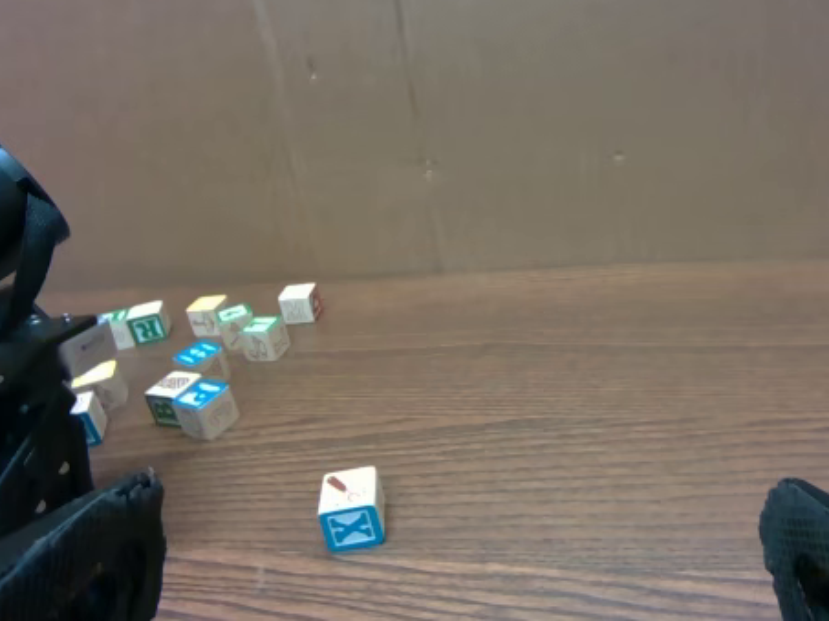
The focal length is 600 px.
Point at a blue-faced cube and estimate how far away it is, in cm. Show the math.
Position in the image: (202, 358)
Endpoints: (174, 359), (226, 359)
Size in pixels = 226 - 174 = 52 px
True size ~ 4.1 cm
Distance = focal length * true size / size in pixels = 600 * 4.1 / 52 = 47.3 cm
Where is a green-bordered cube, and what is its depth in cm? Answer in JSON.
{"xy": [268, 339], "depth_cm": 51.8}
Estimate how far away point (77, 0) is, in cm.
60.4
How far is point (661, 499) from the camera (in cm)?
32.8
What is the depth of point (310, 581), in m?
0.309
